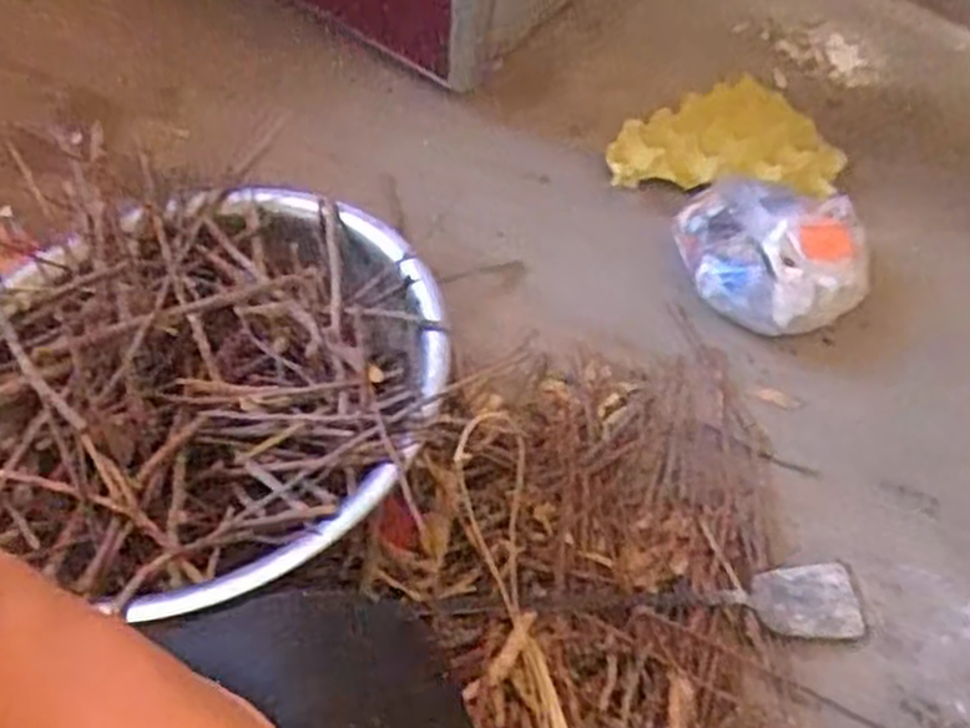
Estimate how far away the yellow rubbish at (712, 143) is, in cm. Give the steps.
Endpoints: (606, 150), (848, 159)
Actual span: about 26.9 cm
Span in pixels = sqrt((848 - 606)^2 + (159 - 150)^2) = 242 px
Focal length: about 960 px
Depth = focal length * actual span / span in pixels = 960 * 26.9 / 242 = 106.7 cm
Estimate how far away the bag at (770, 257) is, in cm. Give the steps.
Endpoints: (679, 254), (869, 254)
Actual span: about 19.5 cm
Span in pixels = 869 - 679 = 190 px
Depth = focal length * actual span / span in pixels = 960 * 19.5 / 190 = 98.5 cm
